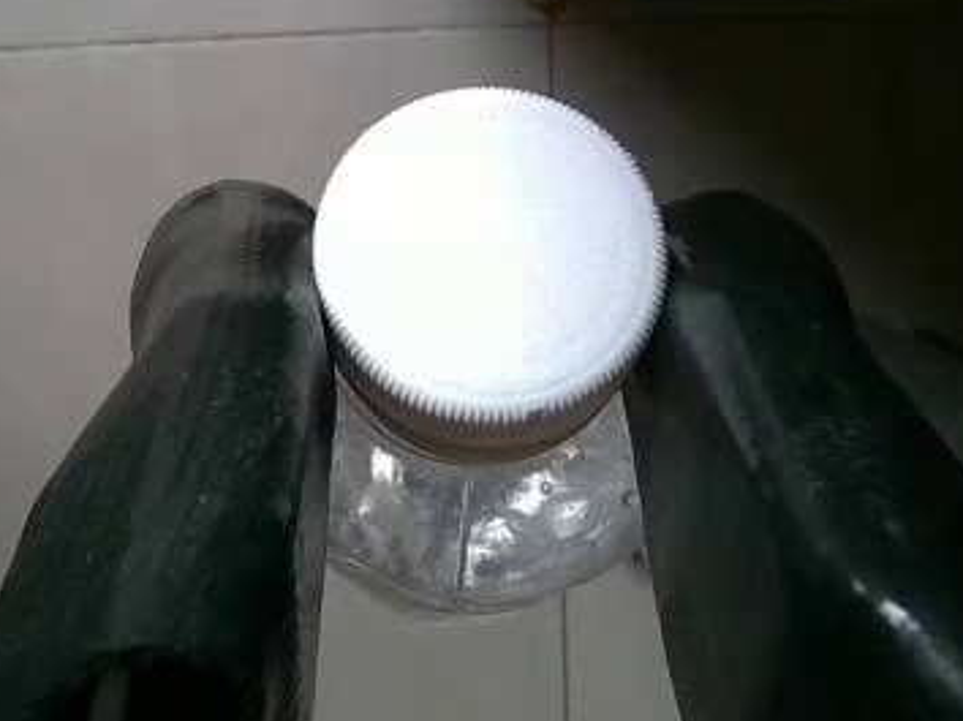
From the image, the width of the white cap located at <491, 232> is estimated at 2.6 centimetres.
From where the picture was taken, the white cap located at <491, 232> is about 8.3 centimetres away.
